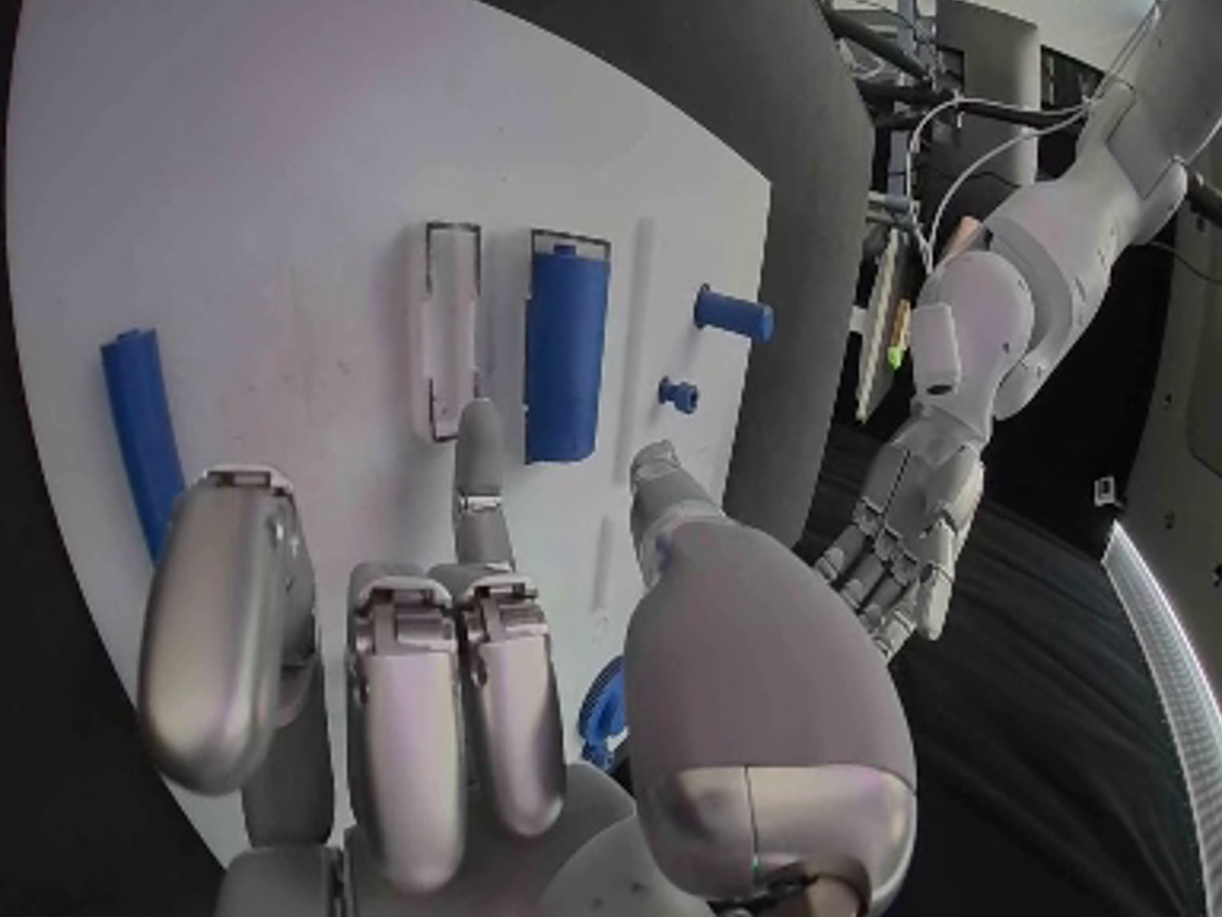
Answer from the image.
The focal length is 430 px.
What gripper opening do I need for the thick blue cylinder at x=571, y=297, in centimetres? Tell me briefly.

My estimate is 2.5 centimetres.

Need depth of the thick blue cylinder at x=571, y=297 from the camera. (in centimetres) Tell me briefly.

Around 13.2 centimetres.

